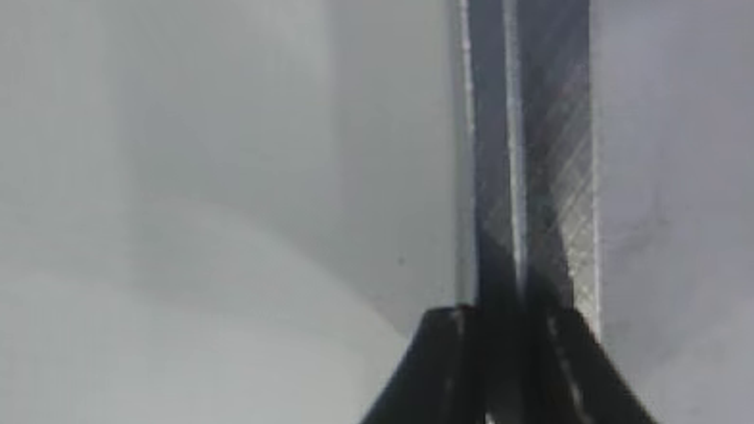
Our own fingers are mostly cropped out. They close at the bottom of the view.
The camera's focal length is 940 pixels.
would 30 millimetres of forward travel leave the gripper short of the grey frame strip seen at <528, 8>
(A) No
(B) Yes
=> A
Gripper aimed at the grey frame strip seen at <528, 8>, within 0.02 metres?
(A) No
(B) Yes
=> A
